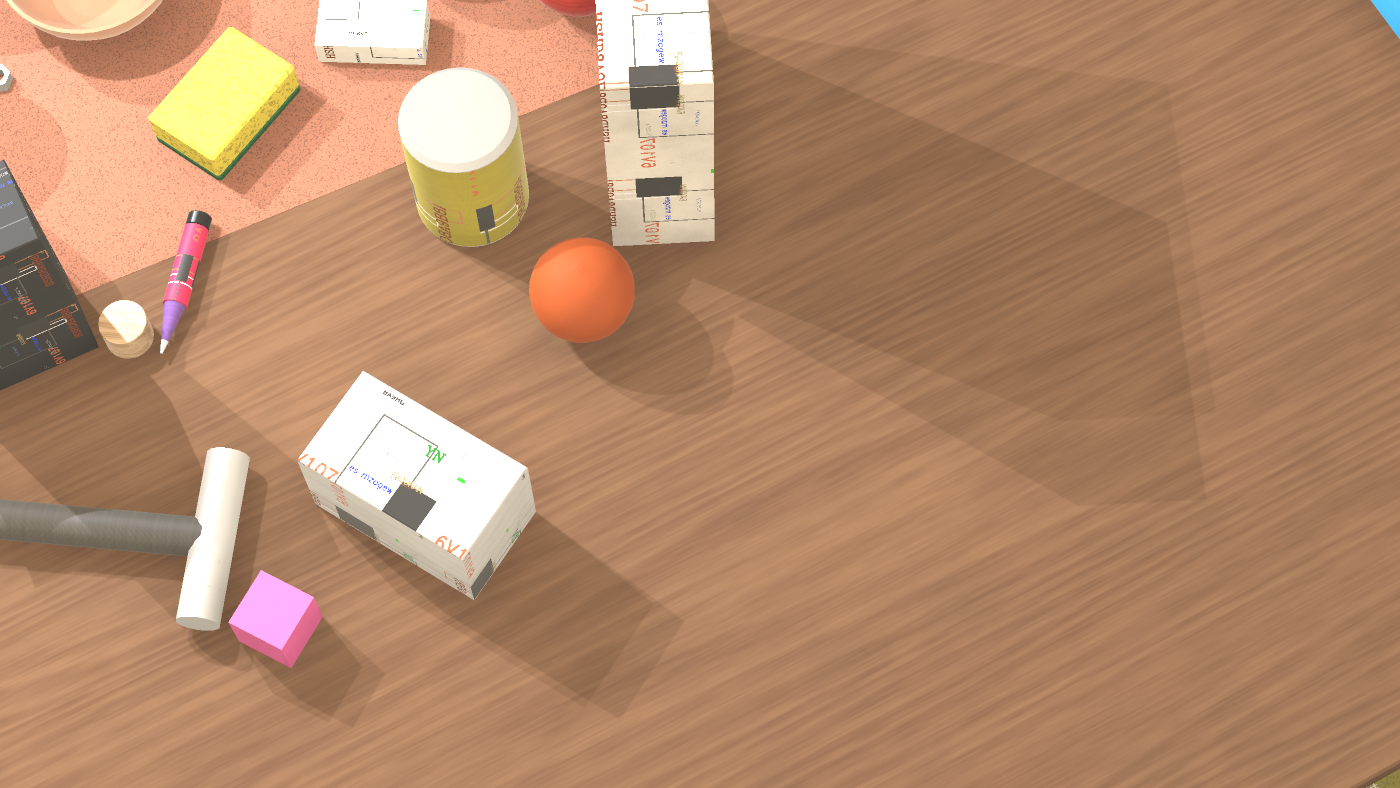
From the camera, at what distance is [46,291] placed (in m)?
1.531

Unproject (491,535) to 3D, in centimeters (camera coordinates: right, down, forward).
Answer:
(-12.4, 8.4, 151.0)

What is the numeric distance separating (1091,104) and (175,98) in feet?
1.983

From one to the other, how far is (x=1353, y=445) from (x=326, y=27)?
2.366 ft

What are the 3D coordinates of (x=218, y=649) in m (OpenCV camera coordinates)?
(-0.293, 0.155, 1.540)

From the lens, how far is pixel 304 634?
5.017ft

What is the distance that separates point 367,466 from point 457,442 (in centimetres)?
5.5

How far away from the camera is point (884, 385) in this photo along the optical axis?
1.606m

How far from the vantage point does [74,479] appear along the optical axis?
1.584 metres

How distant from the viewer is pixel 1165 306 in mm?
1626

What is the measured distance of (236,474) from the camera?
1.561m

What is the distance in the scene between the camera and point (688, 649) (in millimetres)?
1538

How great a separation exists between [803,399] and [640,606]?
171mm

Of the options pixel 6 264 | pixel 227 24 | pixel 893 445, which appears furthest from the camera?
pixel 227 24

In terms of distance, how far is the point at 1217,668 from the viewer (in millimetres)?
1531

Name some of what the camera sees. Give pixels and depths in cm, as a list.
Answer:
- sponge (225,103): 165.4 cm

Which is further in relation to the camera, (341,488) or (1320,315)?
(1320,315)

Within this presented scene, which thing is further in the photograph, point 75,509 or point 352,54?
point 352,54
